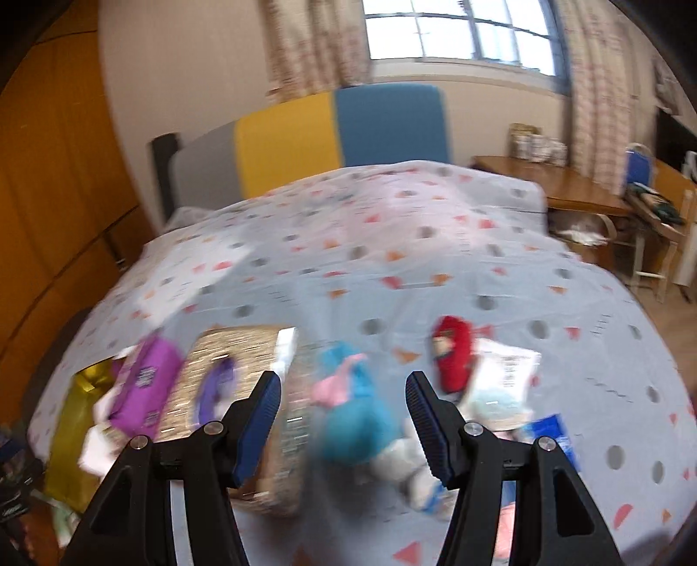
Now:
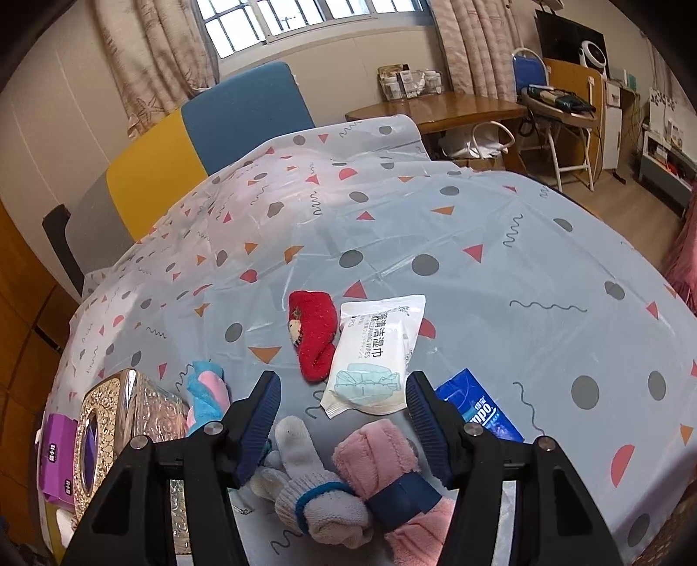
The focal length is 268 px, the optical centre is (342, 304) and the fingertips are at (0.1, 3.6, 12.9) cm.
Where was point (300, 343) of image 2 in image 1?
[449, 358]
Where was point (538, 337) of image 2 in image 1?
[598, 409]
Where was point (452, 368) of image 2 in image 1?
[547, 410]
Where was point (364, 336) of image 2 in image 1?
[497, 369]
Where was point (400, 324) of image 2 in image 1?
[525, 368]
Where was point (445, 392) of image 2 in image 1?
[541, 425]
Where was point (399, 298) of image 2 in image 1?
[520, 349]
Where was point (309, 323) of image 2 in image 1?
[460, 345]
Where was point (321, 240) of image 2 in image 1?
[464, 278]
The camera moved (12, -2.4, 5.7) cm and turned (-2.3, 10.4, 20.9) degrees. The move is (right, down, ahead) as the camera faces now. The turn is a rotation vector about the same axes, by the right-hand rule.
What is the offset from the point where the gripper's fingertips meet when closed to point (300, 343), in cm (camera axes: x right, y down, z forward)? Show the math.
Match in image 1: (449, 358)
Lens distortion: too large to triangulate
Depth ≈ 24.7 cm
Right of the camera = (x − centre x) × depth / focal length = (300 − 342) × 24.7 / 268 = -3.9 cm
Down from the camera = (y − centre y) × depth / focal length = (343 − 304) × 24.7 / 268 = 3.6 cm
From the fingertips = (right, down, depth) − fingertips = (-3.9, 3.6, 24.7) − (0.1, 3.6, 12.9) = (-4.0, 0.0, 11.8) cm
Would the fingertips close on that exact spot? no
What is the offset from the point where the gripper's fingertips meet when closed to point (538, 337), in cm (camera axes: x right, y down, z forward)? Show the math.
Match in image 1: (598, 409)
Lens distortion: too large to triangulate
Depth ≈ 19.4 cm
Right of the camera ≈ 17.8 cm
Down from the camera ≈ 3.0 cm
From the fingertips = (right, down, depth) − fingertips = (17.8, 3.0, 19.4) − (0.1, 3.6, 12.9) = (17.7, -0.6, 6.5) cm
Would the fingertips close on that exact spot? no
